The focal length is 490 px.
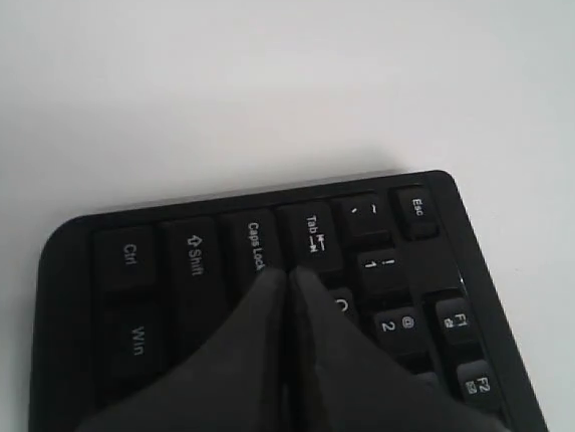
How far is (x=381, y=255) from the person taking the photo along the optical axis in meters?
0.161

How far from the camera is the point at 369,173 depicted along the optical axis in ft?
0.643

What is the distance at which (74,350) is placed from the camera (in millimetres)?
139

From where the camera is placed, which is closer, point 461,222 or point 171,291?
point 171,291

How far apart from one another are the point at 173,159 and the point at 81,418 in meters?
0.088

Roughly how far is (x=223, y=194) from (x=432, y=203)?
0.242 feet

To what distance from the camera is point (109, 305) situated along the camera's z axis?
14.3 cm

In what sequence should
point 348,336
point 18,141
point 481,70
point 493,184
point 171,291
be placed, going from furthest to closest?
point 481,70
point 493,184
point 18,141
point 171,291
point 348,336

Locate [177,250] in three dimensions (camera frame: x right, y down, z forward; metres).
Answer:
(-0.033, 0.010, 0.150)

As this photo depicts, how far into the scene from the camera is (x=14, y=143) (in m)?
0.170

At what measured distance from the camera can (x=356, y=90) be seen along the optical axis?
0.209m

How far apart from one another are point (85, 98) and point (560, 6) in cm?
23.9

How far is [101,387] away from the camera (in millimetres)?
136

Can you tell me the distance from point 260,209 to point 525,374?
0.096 metres

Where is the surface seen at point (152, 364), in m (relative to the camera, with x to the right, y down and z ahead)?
(-0.037, 0.040, 0.137)

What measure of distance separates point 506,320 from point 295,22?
0.480 ft

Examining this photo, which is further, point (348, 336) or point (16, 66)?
point (16, 66)

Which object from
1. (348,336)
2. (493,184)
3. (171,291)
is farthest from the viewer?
(493,184)

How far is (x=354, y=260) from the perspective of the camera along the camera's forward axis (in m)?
0.159

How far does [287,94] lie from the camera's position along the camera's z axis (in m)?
0.201

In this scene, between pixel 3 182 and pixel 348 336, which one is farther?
pixel 3 182

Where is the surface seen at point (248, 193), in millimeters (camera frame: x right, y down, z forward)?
(-14, -8, 182)

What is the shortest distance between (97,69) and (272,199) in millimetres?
87
